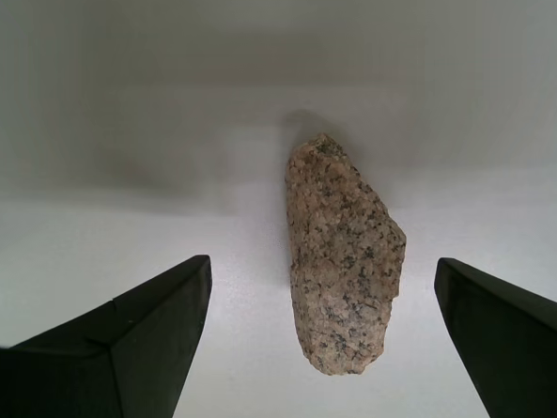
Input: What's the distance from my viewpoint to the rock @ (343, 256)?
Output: 10.7 cm
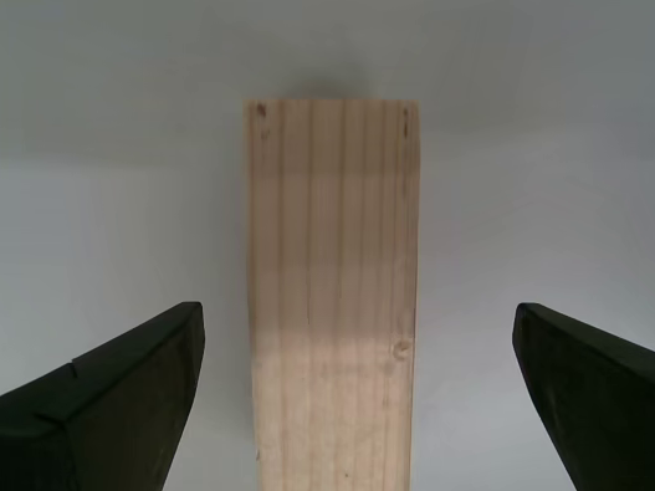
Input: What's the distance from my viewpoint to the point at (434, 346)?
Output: 18.0 cm
